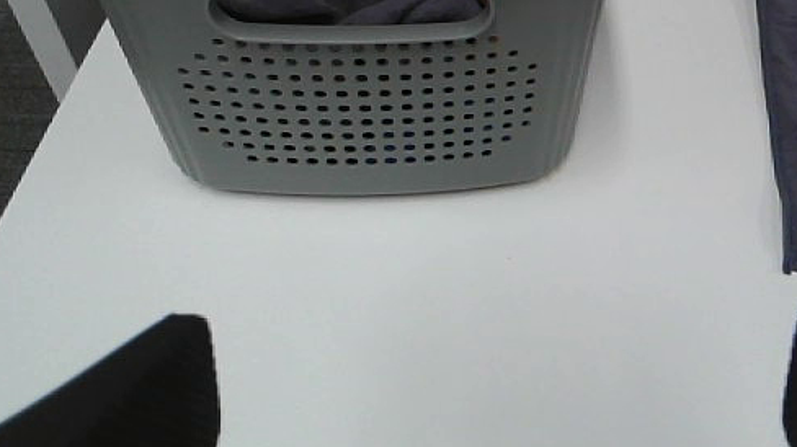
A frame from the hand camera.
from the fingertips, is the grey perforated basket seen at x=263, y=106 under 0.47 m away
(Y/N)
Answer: Y
